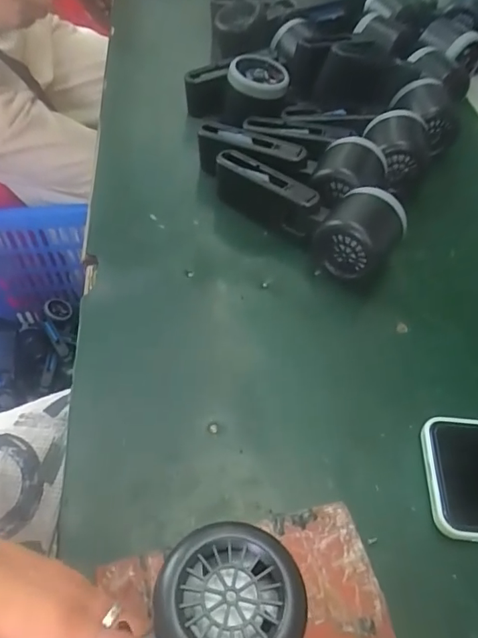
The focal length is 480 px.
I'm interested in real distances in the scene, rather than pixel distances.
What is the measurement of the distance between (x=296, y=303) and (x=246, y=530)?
212 millimetres

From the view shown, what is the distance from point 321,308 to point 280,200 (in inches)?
3.69

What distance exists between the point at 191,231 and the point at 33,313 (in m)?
0.812

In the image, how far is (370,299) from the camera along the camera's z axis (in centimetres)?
37.9

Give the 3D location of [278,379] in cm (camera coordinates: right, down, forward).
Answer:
(2.8, 4.2, 33.7)

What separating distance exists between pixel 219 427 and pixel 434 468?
0.447 ft

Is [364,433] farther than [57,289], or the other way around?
[57,289]

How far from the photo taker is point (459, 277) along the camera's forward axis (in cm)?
40.7

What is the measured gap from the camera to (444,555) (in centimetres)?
27.8

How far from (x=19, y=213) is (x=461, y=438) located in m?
0.828

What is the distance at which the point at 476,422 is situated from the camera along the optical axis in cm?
31.5

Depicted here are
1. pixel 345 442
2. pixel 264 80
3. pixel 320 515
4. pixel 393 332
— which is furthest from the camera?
pixel 264 80

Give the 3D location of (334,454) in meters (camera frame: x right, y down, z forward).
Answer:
(0.062, 0.088, 0.311)

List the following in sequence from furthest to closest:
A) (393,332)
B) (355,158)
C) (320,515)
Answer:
(355,158), (393,332), (320,515)

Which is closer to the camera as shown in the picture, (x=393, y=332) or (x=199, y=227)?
(x=393, y=332)

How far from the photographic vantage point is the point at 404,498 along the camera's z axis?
295 mm

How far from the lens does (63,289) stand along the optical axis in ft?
3.456

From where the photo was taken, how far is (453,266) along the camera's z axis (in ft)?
1.357

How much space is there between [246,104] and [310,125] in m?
0.072

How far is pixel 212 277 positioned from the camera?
386 millimetres

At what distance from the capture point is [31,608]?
16.1 cm

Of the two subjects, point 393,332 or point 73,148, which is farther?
point 73,148

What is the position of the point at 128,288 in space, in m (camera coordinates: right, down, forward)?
(-0.085, -0.024, 0.371)
